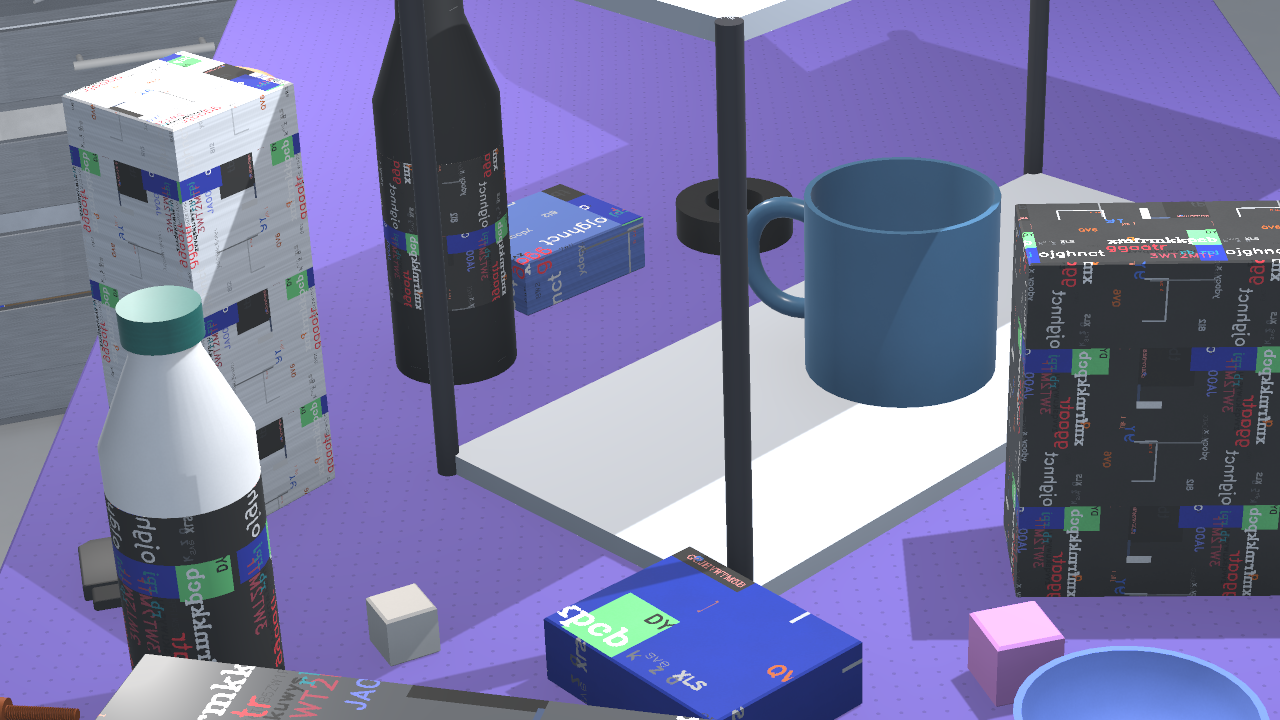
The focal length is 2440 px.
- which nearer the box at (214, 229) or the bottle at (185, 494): The bottle
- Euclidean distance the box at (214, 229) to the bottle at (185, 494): 17.3cm
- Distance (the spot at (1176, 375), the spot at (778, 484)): 19.6cm
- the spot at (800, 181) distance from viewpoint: 139.0cm
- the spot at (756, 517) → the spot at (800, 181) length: 39.1cm
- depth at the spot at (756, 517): 103.9cm
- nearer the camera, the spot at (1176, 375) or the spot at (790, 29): The spot at (1176, 375)
